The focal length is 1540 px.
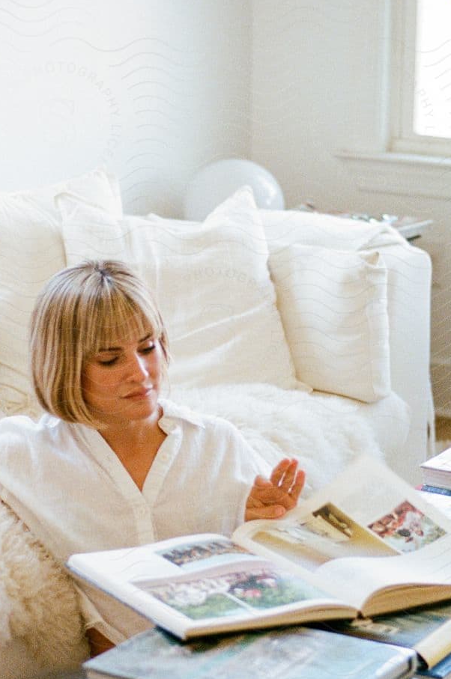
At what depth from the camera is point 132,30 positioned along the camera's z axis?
3.68 meters

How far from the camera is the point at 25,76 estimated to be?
3.36 meters

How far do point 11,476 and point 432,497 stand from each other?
59cm

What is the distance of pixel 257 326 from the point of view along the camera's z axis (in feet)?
9.90

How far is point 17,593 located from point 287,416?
2.68ft

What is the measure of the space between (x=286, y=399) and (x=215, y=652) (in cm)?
132

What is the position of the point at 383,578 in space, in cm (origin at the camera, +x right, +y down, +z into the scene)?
(18, 27, 176)

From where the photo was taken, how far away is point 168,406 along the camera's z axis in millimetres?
2155

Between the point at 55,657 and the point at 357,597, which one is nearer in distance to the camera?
the point at 357,597

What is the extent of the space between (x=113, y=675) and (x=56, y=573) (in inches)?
22.6

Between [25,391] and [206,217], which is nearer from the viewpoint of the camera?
[25,391]

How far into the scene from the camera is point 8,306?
2810 millimetres

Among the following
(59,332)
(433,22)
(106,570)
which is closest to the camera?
(106,570)

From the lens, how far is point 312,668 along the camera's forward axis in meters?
1.57

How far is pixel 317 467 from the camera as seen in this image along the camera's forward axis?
2666 mm

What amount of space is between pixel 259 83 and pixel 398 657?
9.14ft

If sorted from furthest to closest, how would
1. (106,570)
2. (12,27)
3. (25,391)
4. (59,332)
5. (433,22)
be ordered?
(433,22) > (12,27) > (25,391) > (59,332) > (106,570)

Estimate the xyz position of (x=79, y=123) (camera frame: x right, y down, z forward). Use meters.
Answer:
(-0.33, -0.50, 3.55)

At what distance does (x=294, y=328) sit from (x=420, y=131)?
120 cm

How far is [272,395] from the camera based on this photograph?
2901 millimetres

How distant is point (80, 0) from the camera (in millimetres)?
3489

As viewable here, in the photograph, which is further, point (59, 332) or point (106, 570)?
point (59, 332)

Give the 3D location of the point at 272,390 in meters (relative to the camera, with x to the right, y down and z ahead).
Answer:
(0.09, 0.10, 2.93)
